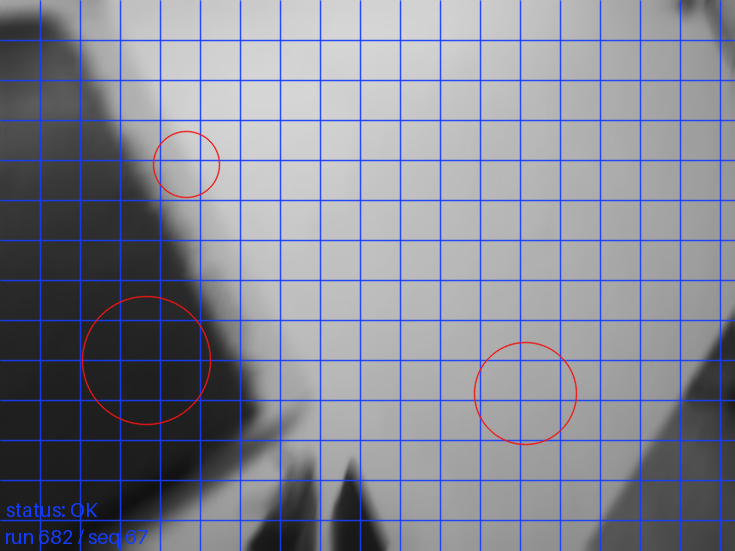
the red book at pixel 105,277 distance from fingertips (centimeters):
10.1
